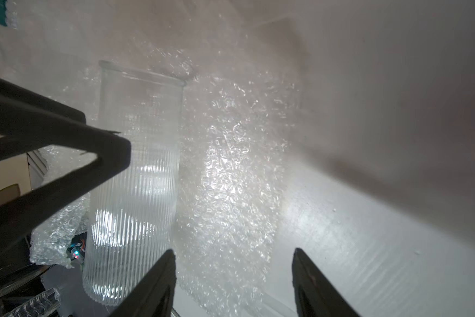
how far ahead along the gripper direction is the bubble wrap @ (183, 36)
Roughly 5.0 inches.
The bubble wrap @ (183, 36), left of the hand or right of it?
left
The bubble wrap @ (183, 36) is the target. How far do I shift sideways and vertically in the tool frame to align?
1.6 inches to the left / 4.1 inches up.
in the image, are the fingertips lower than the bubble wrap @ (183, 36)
Yes.
